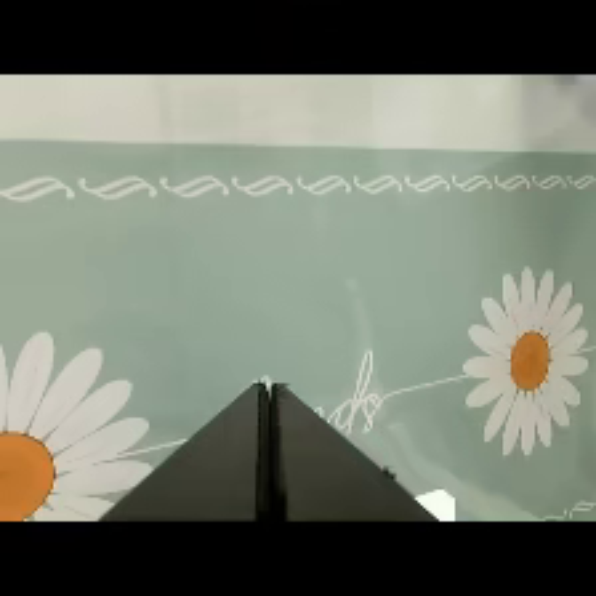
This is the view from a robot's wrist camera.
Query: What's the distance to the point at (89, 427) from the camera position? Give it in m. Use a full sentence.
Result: The depth of the point at (89, 427) is 0.265m.
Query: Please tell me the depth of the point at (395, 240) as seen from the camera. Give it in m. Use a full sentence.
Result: The depth of the point at (395, 240) is 0.343m.
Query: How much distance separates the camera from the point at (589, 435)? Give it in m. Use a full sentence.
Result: Along the camera's viewing axis, the point at (589, 435) is 0.447m out.
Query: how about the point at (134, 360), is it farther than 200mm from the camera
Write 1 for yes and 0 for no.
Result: 1
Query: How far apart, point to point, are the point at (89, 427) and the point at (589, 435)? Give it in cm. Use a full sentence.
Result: The distance from the point at (89, 427) to the point at (589, 435) is 34.9cm.
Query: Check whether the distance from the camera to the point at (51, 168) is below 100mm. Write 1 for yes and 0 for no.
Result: 0
